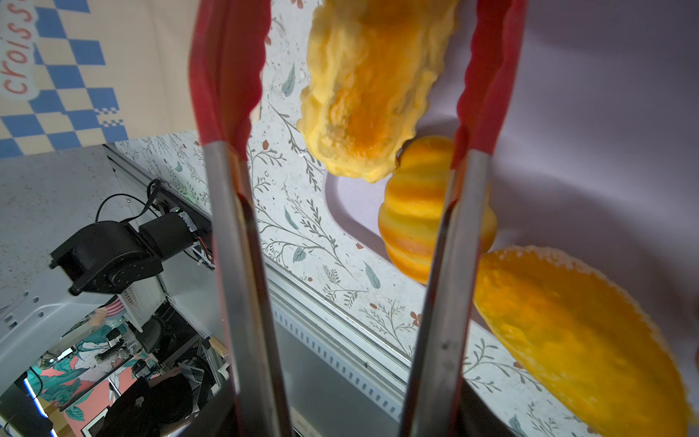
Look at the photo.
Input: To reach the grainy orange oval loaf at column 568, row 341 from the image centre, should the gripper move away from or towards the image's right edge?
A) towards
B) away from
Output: A
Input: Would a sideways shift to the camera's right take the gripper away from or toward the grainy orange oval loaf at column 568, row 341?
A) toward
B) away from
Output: A
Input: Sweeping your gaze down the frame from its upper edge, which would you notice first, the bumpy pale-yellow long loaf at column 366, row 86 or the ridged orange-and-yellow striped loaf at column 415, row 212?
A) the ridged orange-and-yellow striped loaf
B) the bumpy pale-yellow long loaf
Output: B
